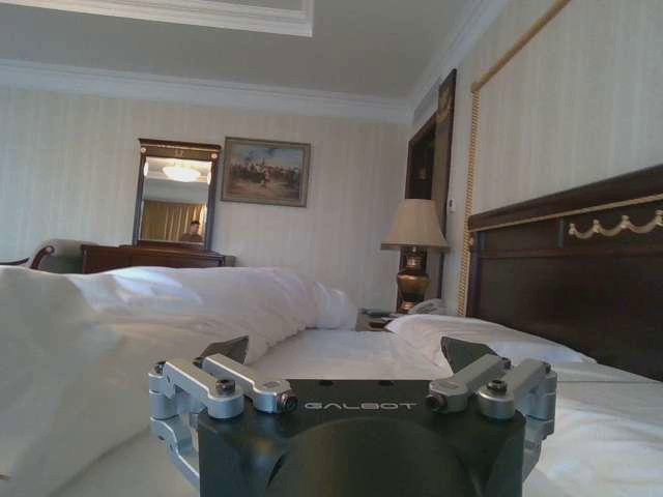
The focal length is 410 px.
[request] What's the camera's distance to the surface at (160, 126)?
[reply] ~140.6 in
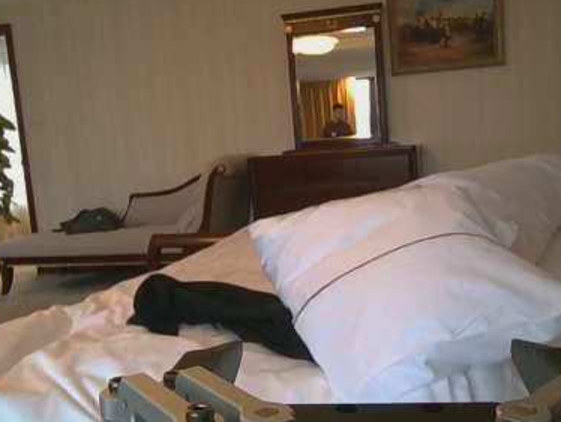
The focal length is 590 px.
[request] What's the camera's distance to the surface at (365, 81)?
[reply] ~159.2 in
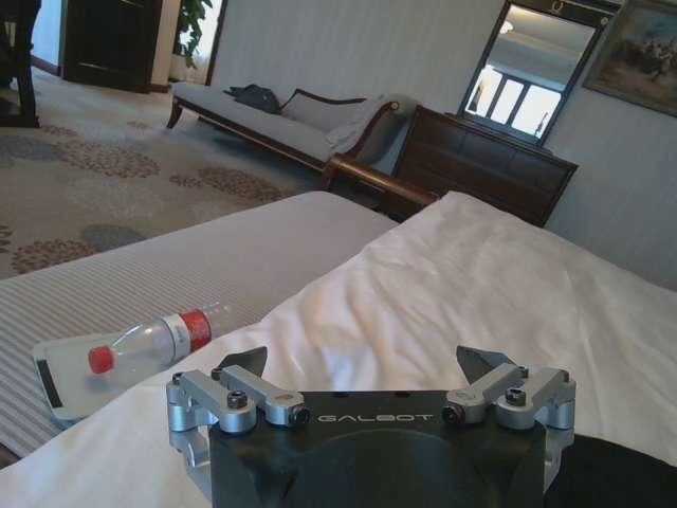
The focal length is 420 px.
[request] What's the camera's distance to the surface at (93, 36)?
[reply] ~138.5 in
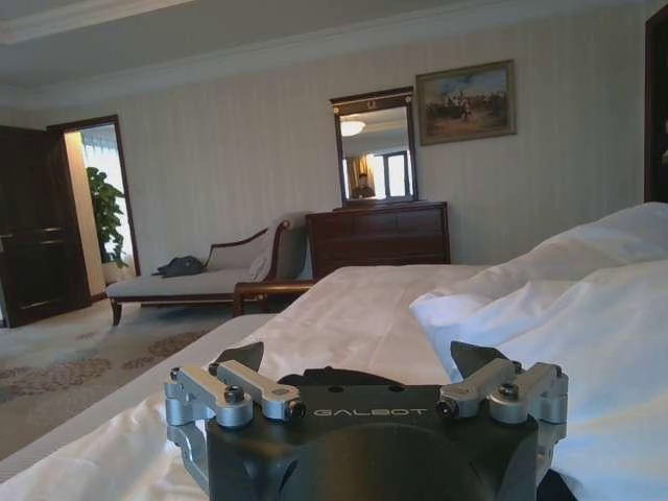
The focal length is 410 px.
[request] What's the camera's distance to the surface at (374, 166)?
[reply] ~140.6 in
